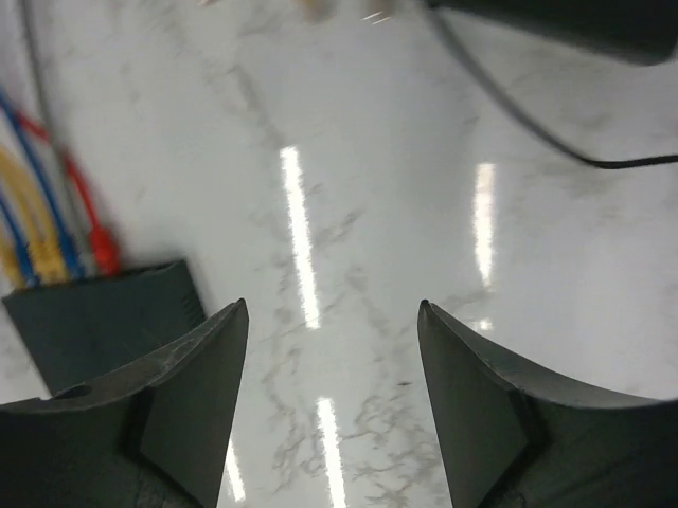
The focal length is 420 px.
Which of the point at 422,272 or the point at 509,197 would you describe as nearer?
the point at 509,197

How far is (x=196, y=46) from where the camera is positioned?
23.9 centimetres

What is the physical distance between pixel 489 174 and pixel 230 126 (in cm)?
15.5

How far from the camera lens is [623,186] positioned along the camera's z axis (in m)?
0.216

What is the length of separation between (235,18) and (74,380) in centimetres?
29.5

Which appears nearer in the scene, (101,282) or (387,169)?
(387,169)

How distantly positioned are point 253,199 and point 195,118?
0.200ft

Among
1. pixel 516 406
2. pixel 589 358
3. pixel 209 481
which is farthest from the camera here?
pixel 589 358

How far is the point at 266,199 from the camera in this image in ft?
0.866

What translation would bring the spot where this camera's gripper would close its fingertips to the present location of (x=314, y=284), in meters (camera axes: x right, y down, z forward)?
(-0.013, -0.001, 0.129)

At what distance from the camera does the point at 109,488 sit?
63 mm

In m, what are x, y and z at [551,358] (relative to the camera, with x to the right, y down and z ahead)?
(0.135, 0.065, 0.260)

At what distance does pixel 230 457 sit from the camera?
359 mm

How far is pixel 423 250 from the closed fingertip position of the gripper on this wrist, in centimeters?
12.0

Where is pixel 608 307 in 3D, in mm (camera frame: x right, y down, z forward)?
(159, 31, 240)

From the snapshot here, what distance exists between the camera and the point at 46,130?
0.925ft

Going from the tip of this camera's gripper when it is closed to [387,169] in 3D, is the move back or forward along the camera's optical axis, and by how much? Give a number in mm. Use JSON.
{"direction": "forward", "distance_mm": 92}

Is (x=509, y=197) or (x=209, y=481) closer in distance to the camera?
(x=209, y=481)

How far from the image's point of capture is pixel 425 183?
239mm

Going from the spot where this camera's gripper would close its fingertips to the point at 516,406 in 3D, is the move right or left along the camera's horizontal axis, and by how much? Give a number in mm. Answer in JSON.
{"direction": "right", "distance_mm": 32}

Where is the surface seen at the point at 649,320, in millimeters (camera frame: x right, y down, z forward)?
(181, 38, 238)

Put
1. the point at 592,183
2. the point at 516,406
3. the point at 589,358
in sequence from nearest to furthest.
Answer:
the point at 516,406 < the point at 592,183 < the point at 589,358

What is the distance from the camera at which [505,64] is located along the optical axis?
0.209 meters

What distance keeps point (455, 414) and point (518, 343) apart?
0.584 ft

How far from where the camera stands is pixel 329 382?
0.999 feet

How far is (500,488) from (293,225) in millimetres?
208

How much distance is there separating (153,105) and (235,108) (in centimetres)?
5.6
